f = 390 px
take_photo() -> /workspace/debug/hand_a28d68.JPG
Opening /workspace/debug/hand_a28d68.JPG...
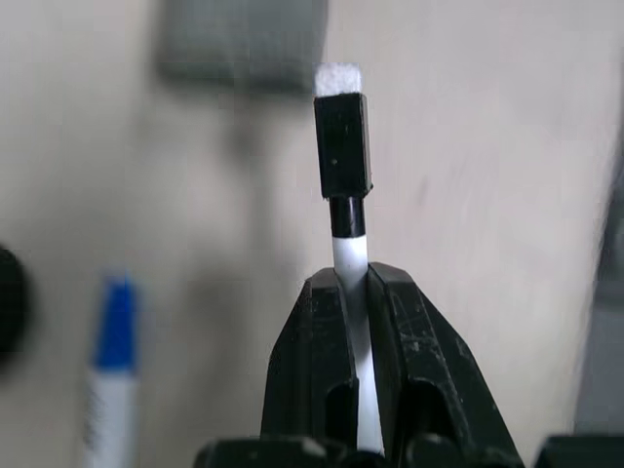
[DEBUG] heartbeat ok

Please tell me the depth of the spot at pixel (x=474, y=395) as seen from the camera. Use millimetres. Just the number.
61
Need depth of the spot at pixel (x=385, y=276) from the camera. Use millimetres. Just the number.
89
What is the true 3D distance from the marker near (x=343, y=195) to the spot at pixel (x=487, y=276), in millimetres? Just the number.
101
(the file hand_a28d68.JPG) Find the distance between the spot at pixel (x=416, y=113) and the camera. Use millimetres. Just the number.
167
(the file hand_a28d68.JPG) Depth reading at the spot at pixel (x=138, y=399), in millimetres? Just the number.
149
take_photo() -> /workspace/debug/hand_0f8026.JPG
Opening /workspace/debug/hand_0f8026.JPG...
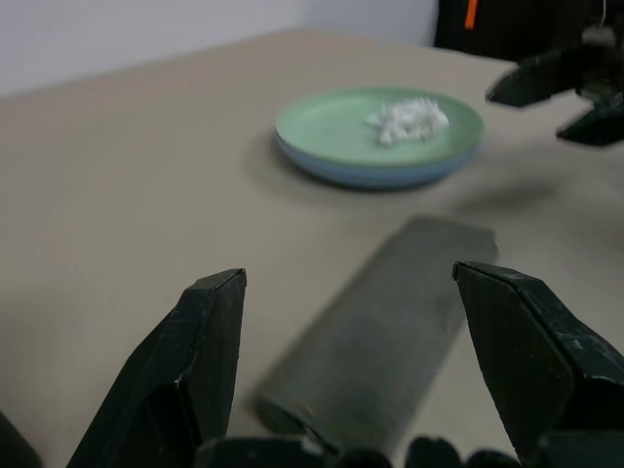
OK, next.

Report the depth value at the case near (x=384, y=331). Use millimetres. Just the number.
192
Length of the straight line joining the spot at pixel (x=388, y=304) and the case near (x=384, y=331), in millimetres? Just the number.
17
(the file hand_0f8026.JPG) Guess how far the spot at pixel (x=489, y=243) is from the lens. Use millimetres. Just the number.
253
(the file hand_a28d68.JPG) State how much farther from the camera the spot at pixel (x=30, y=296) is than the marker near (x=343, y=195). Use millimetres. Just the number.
61
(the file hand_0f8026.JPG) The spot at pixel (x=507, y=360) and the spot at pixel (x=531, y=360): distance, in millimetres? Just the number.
9
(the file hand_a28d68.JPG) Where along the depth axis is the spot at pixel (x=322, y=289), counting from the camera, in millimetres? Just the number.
86
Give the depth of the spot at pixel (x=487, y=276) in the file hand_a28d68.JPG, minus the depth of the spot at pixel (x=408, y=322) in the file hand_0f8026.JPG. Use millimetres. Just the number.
-37
